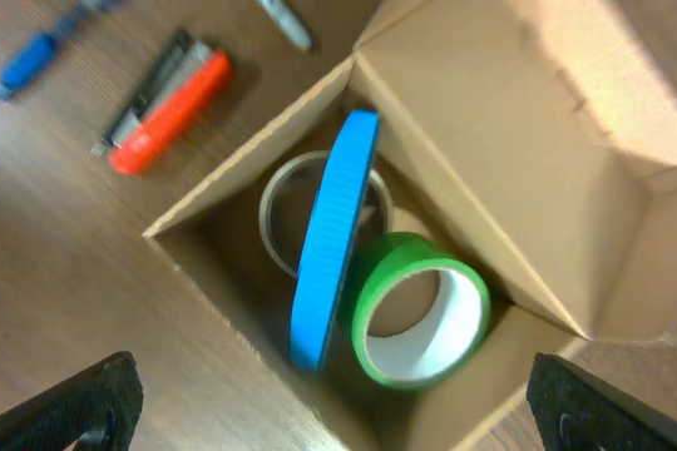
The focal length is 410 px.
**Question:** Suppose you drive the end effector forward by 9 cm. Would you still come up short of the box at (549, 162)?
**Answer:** Yes.

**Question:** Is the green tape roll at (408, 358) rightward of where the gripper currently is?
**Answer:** Yes.

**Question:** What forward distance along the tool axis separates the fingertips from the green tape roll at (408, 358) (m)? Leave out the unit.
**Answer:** 0.142

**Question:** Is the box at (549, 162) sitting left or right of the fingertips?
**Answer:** right

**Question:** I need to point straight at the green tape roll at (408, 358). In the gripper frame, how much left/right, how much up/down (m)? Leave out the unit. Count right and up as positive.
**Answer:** 0.046, -0.127

